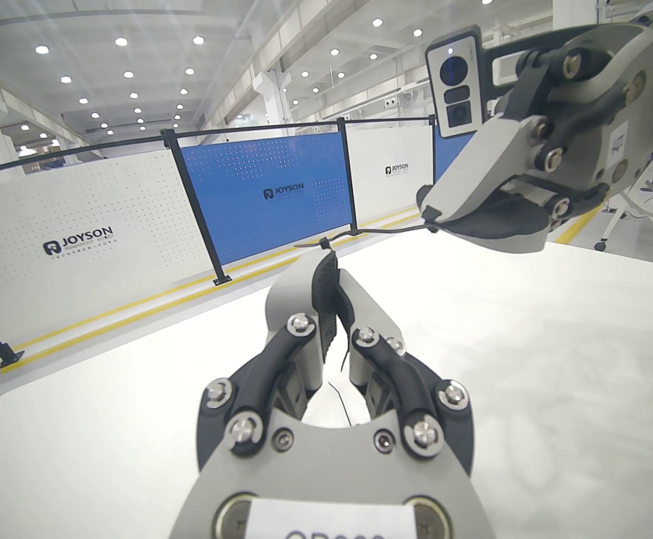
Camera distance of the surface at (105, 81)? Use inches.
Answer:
roughly 154 in
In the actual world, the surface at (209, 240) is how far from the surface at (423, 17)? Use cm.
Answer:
roughly 532 cm
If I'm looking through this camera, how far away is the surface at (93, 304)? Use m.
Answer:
roughly 1.66 m
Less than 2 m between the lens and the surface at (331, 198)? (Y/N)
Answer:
N
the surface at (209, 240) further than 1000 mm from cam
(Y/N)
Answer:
Y
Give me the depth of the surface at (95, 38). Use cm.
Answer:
roughly 306 cm
